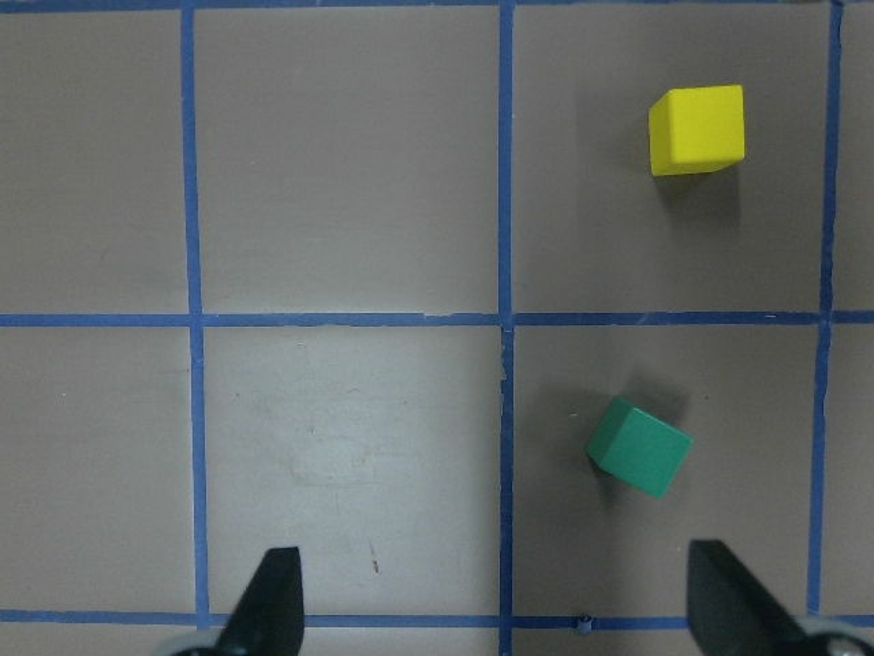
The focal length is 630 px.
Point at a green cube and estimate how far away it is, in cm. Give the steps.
Pixel: (635, 447)
Edges: (598, 425), (677, 470)
Size in the image = √((677 − 598)² + (470 − 425)²) = 91 px
Physical size ≈ 6.2 cm
Distance from the camera = focal length × physical size ÷ size in the image = 630 × 6.2 ÷ 91 = 42.9 cm
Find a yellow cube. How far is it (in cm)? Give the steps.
Pixel: (697, 123)
Edges: (650, 133), (744, 127)
Size in the image = √((744 − 650)² + (133 − 127)²) = 94 px
Physical size ≈ 6.2 cm
Distance from the camera = focal length × physical size ÷ size in the image = 630 × 6.2 ÷ 94 = 41.6 cm
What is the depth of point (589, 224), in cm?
47.9
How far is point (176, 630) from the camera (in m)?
0.504
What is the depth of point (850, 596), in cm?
49.4
